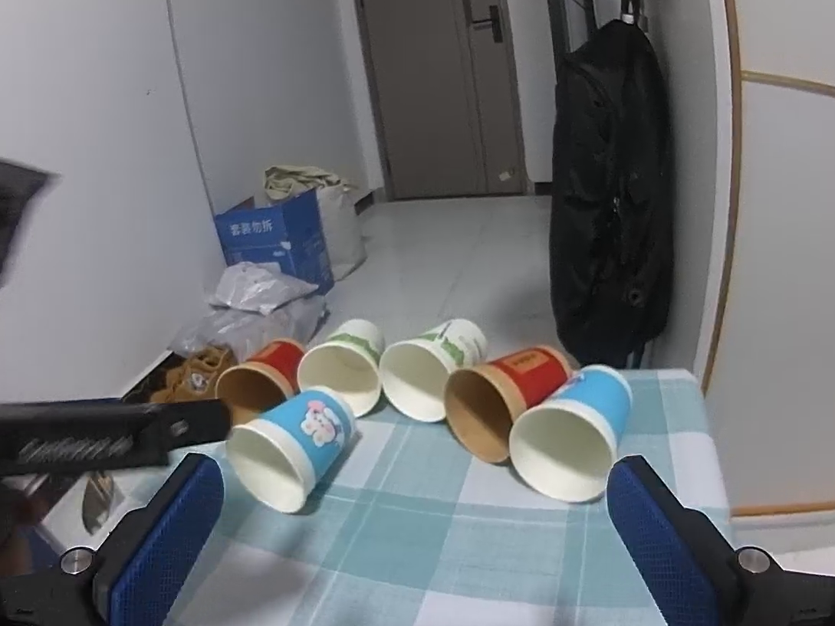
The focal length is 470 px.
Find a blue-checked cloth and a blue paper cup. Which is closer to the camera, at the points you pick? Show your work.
Blue-checked cloth: pixel (441, 625), depth ≈ 22.1 cm
Blue paper cup: pixel (287, 448), depth ≈ 28.6 cm
Comparison: 22.1 < 28.6
Answer: blue-checked cloth
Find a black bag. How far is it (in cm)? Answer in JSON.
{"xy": [611, 220], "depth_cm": 52.8}
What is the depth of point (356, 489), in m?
0.326
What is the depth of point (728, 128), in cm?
32.2
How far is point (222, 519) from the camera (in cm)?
30.7
